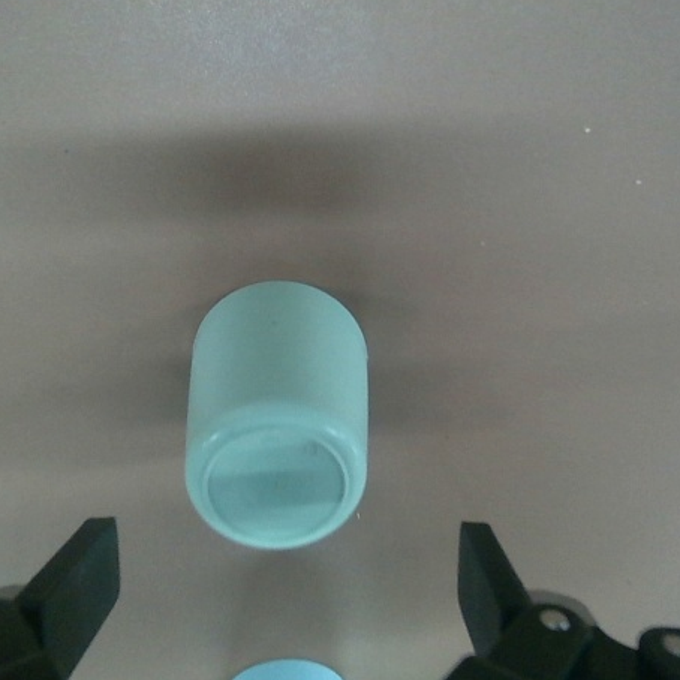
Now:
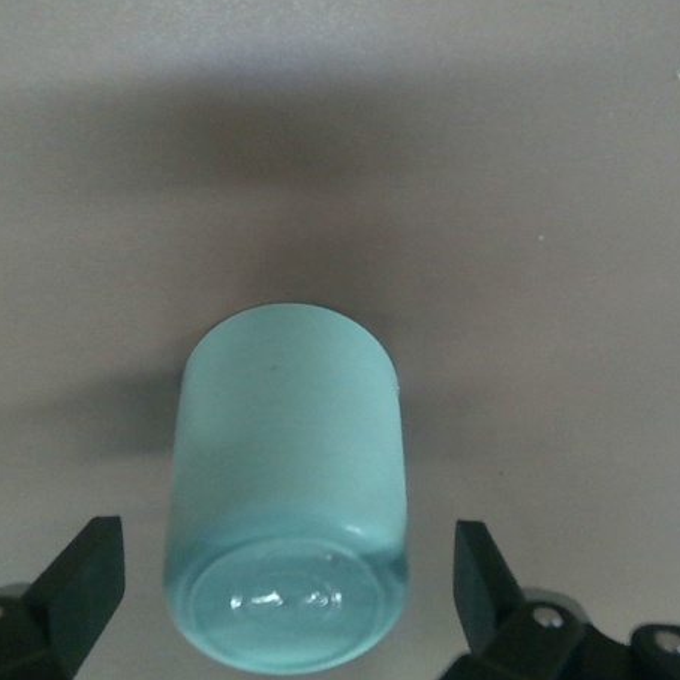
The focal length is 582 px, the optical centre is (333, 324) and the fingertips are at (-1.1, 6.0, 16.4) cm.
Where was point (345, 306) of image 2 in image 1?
[326, 286]
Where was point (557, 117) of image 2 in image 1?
[496, 155]
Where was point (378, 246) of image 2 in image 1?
[355, 241]
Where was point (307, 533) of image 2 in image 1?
[295, 428]
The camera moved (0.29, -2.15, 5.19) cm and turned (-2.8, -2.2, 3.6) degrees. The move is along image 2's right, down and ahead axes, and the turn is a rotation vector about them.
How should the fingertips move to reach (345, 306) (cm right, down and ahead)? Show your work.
Same point in image 1: (326, 286)
Lens distortion: small
With the camera's turn undone = (326, 286) rotated by (2.8, 2.2, -3.6) degrees = (345, 257)
Shift in y = 257 - 306 = -49 px
Pixels from centre = 257 - 324 = -67 px
Depth = (focal length × move down - pixels from centre × move ahead) / shift = (582 × (-2.15) - (-67) × 5.19) / (-49) = (-1251.3 - (-347.73)) / (-49) = -903.57 / (-49) = 18.4 cm
Right of the camera = (x - centre x) × depth / focal length = (345 - 333) × 18.4 / 582 = 0.4 cm
Down from the camera = (y - centre y) × depth / focal length = (306 - 324) × 18.4 / 582 = -0.6 cm
From the fingertips = (right, down, depth) - fingertips = (0.4, -0.6, 18.4) - (-1.1, 6.0, 16.4) = (1.5, -6.6, 2.0) cm
Is that point where the fingertips would close? no
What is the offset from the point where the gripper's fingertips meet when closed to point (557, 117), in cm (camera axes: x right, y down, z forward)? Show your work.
Same point in image 1: (496, 155)
Lens distortion: small
With the camera's turn undone = (496, 155) rotated by (2.8, 2.2, -3.6) degrees = (511, 111)
Shift in x = 511 - 557 = -46 px
Pixels from centre = 511 - 333 = 178 px
Depth = (focal length × move right - pixels from centre × move ahead) / shift = (582 × 0.29 - 178 × 5.19) / (-46) = (168.78 - 923.82) / (-46) = -755.04 / (-46) = 16.4 cm
Right of the camera = (x - centre x) × depth / focal length = (557 - 333) × 16.4 / 582 = 6.3 cm
Down from the camera = (y - centre y) × depth / focal length = (117 - 324) × 16.4 / 582 = -5.8 cm
From the fingertips = (right, down, depth) - fingertips = (6.3, -5.8, 16.4) - (-1.1, 6.0, 16.4) = (7.4, -11.8, 0.0) cm
Is that point where the fingertips would close? no
